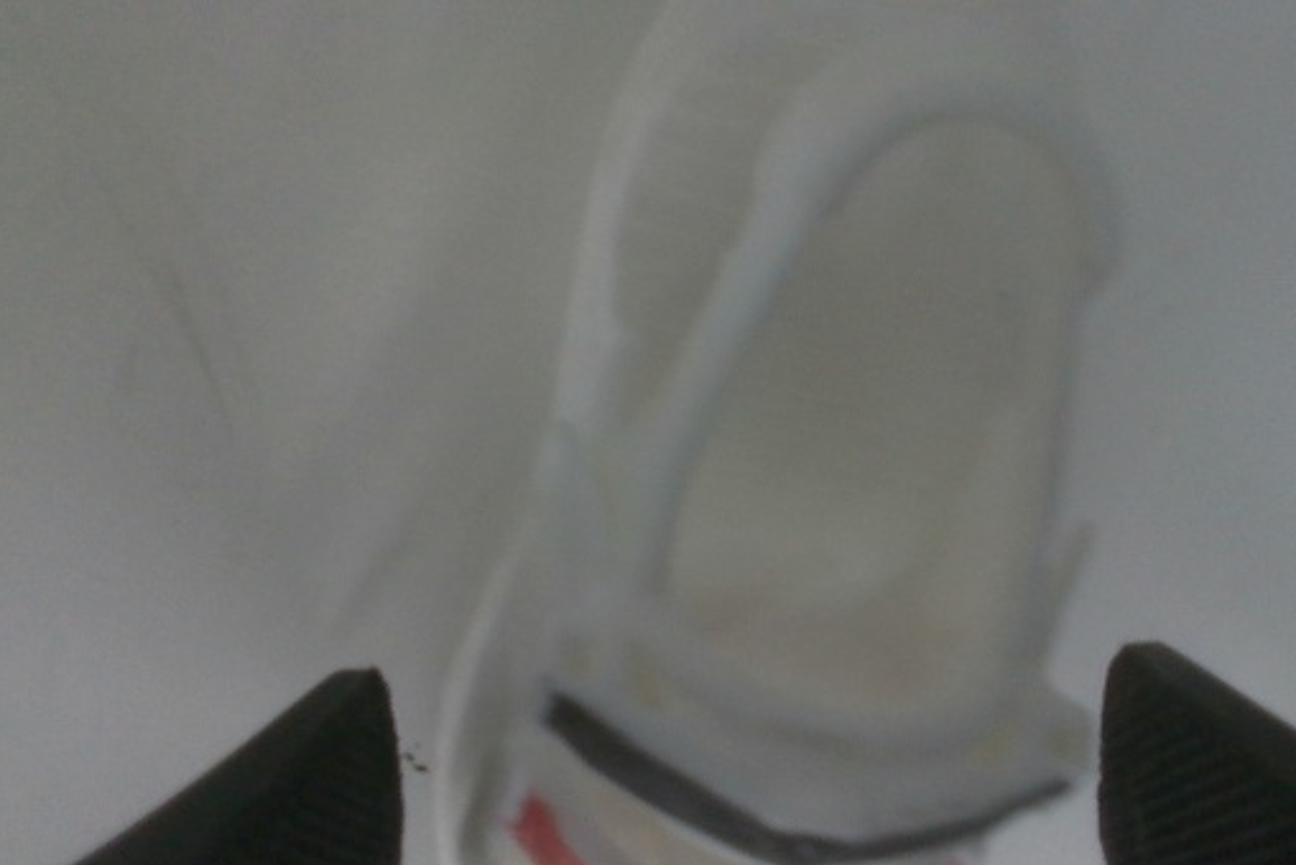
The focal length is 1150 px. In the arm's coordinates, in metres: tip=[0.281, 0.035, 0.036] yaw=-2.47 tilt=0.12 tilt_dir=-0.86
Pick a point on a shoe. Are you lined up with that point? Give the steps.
Shoe: pixel (838, 486)
Where the gripper would land: (763, 636)
Offset right in the picture ≈ 0.010 m
Offset up in the picture ≈ 0.019 m
Picture right, in the arm's axes = (cos(yaw), sin(yaw)) = (cos(-2.47), sin(-2.47)) = (-0.783, -0.622)
Picture up, in the arm's axes = (-sin(yaw), cos(yaw)) = (0.622, -0.783)
Move = offset right × picture right + offset up × picture up = 0.010 × (-0.783, -0.622) + 0.019 × (0.622, -0.783) = (0.004, -0.021) m
Goal = tip + move = (0.281, 0.035) + (0.004, -0.021) = (0.285, 0.014) m
Distance to move = √(0.004² + (-0.021)²) = 0.021 m
Lined up (within 0.02 m)? 0.021 ≥ 0.02, so no
